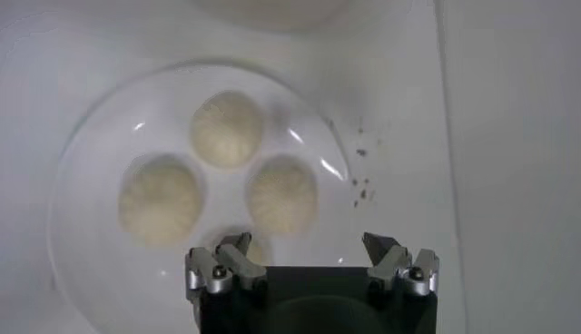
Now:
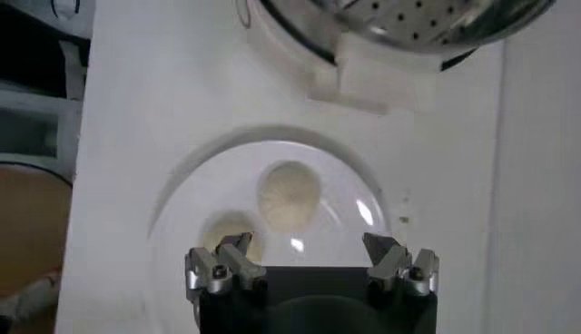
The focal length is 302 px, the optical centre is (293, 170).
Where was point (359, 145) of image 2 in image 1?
[301, 77]
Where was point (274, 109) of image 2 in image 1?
[201, 41]
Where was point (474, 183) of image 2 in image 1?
[426, 113]
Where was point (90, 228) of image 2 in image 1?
out of view
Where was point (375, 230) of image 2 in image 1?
[330, 163]
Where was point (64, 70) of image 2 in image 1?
out of view
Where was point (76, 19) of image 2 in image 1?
out of view
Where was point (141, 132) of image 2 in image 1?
[36, 70]
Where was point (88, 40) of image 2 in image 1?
out of view
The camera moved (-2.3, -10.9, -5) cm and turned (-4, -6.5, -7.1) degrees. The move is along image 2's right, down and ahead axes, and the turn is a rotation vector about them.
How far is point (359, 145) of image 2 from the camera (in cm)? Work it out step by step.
Match in image 1: (301, 77)
Lens distortion: small
Corrected for the turn = (301, 77) rotated by (4, 6.5, 7.1) degrees = (349, 56)
Parallax in y = 56 - 145 = -89 px
Pixels from centre = 56 - 170 = -114 px
Depth = (focal length · move down - pixels from centre · move ahead) / parallax = (302 · (-10.9) - (-114) · (-5)) / (-89) = (-3291.8 - 570) / (-89) = -3861.8 / (-89) = 43.4 cm
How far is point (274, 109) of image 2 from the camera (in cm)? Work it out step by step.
Match in image 1: (201, 41)
Lens distortion: small
Corrected for the turn = (201, 41) rotated by (4, 6.5, 7.1) degrees = (253, 10)
Parallax in y = 10 - 109 = -99 px
Pixels from centre = 10 - 170 = -160 px
Depth = (focal length · move down - pixels from centre · move ahead) / parallax = (302 · (-10.9) - (-160) · (-5)) / (-99) = (-3291.8 - 800) / (-99) = -4091.8 / (-99) = 41.3 cm
